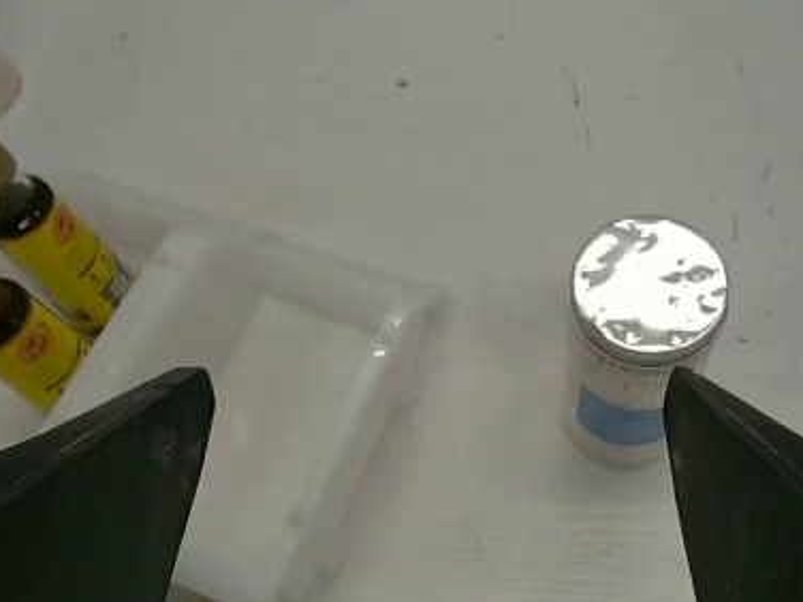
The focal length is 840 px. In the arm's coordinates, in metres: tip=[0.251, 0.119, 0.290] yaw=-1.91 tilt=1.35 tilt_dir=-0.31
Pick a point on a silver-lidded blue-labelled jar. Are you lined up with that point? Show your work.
Silver-lidded blue-labelled jar: at (648, 336)
Where the gripper would land if lowered vertically: (513, 593)
Gap right in the image ~ 0.055 m
Gap up in the image ~ 0.068 m
Image right, in the arm's axes = (cos(yaw), sin(yaw)) = (cos(-1.91), sin(-1.91)) = (-0.333, -0.943)
Image up, in the arm's axes = (-sin(yaw), cos(yaw)) = (0.943, -0.333)
Move = gap right * image right + gap up * image up = 0.055 * (-0.333, -0.943) + 0.068 * (0.943, -0.333) = (0.046, -0.075) m
Target = tip + move = (0.251, 0.119) + (0.046, -0.075) = (0.297, 0.044) m
Length of the move = sqrt(0.046**2 + (-0.075)**2) = 0.088 m
Lined up (within 0.02 m)? 0.088 >= 0.02, so no
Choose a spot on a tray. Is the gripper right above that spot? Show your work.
Tray: at (300, 398)
Where the gripper would land if lowered vertically: (513, 593)
Gap right in the image ~ -0.114 m
Gap up in the image ~ 0.101 m
Image right, in the arm's axes = (cos(yaw), sin(yaw)) = (cos(-1.91), sin(-1.91)) = (-0.333, -0.943)
Image up, in the arm's axes = (-sin(yaw), cos(yaw)) = (0.943, -0.333)
Move = gap right * image right + gap up * image up = -0.114 * (-0.333, -0.943) + 0.101 * (0.943, -0.333) = (0.133, 0.074) m
Target = tip + move = (0.251, 0.119) + (0.133, 0.074) = (0.384, 0.193) m
Length of the move = sqrt(0.133**2 + 0.074**2) = 0.152 m
Lined up (within 0.02 m)? 0.152 >= 0.02, so no
